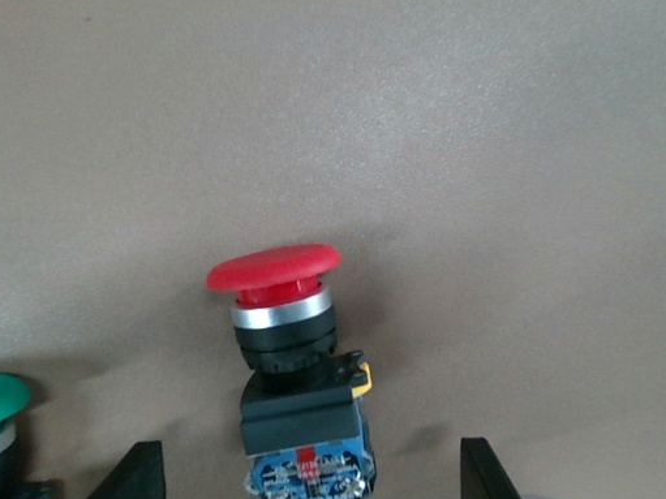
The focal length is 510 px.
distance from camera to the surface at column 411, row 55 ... 160 millimetres
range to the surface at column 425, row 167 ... 163 millimetres
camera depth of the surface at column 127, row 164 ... 164 millimetres
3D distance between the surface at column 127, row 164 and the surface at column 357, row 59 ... 81 millimetres
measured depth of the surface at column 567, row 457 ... 169 millimetres
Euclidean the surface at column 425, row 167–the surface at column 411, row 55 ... 35 millimetres
